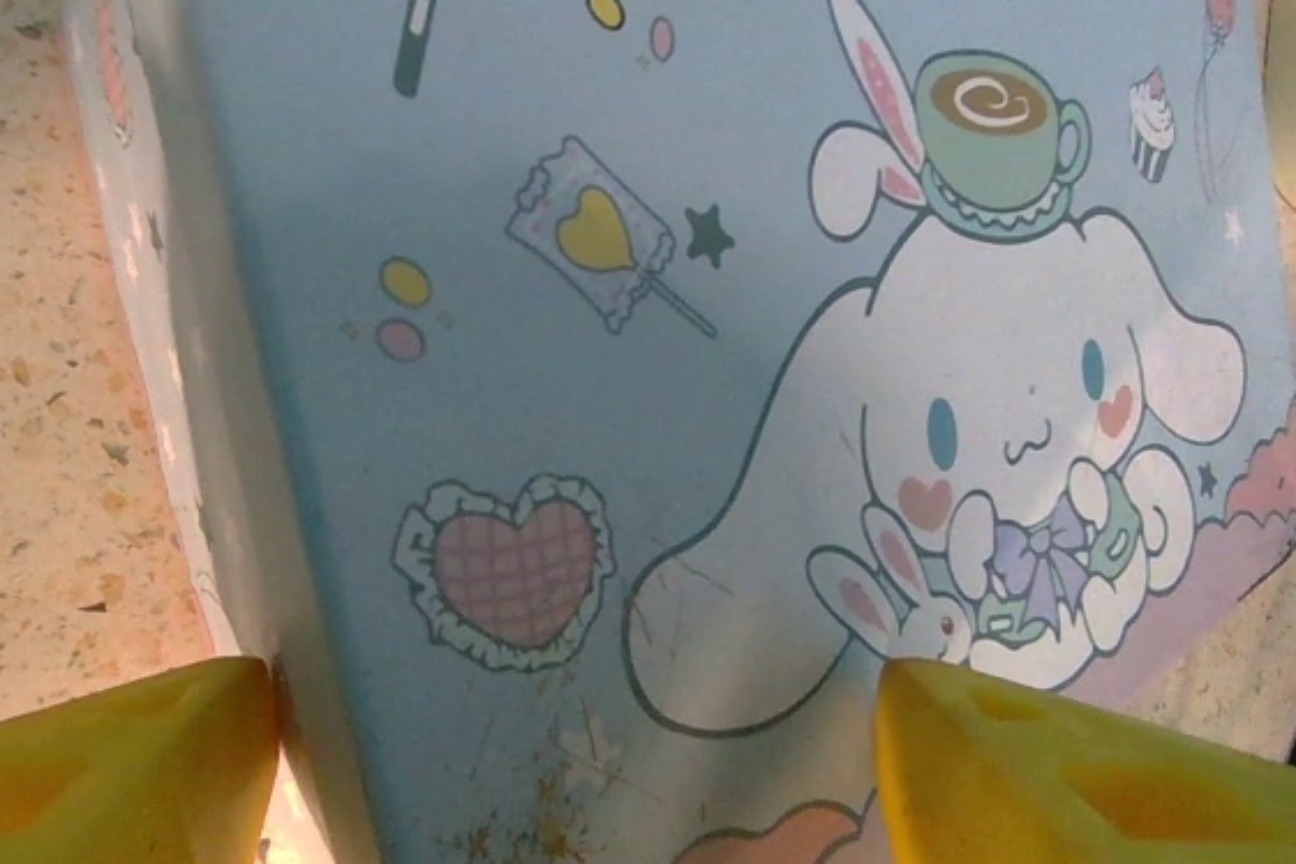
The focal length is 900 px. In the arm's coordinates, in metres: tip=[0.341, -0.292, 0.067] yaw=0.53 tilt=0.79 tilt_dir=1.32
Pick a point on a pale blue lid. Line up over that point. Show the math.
Pale blue lid: at (742, 289)
Spot straight below the gripper: (568, 710)
Offset right in the picture ≈ 0.006 m
Offset up in the picture ≈ 0.043 m
Picture right, in the arm's axes = (cos(yaw), sin(yaw)) = (cos(0.53), sin(0.53)) = (0.863, 0.506)
Picture up, in the arm's axes = (-sin(yaw), cos(yaw)) = (-0.506, 0.863)
Move = offset right * picture right + offset up * picture up = 0.006 * (0.863, 0.506) + 0.043 * (-0.506, 0.863) = (-0.017, 0.040) m
Target = tip + move = (0.341, -0.292) + (-0.017, 0.040) = (0.324, -0.252) m
Length of the move = sqrt((-0.017)^2 + 0.040^2) = 0.043 m
Lined up to begin with (within 0.02 m)? 0.043 >= 0.02, so no
